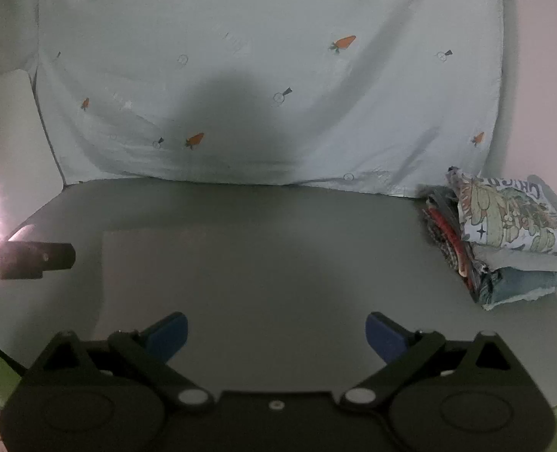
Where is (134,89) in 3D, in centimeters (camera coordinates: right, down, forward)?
(-41.5, -40.4, 68.1)

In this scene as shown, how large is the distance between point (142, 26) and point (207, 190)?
54.7cm

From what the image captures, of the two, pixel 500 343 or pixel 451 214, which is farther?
pixel 451 214

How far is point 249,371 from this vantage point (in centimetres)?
34.8

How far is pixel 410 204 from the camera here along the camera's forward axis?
75.6cm

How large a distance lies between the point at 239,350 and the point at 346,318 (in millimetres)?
175

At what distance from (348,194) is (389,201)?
0.12 meters

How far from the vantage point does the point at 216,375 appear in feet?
1.12

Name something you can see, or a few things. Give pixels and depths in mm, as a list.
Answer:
- pale carrot-print sheet [273,75]: 622 mm
- flat grey mat [235,277]: 513 mm

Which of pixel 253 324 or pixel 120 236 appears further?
pixel 120 236

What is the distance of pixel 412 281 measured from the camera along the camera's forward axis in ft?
1.61

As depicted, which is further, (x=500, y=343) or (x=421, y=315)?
(x=421, y=315)

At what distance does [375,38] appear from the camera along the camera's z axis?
53.6 centimetres

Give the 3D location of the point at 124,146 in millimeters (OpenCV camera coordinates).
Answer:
(-486, -259, 787)

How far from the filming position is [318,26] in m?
0.55

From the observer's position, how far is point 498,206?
0.42 meters

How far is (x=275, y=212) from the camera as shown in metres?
0.71

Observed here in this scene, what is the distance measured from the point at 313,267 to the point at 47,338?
538 millimetres
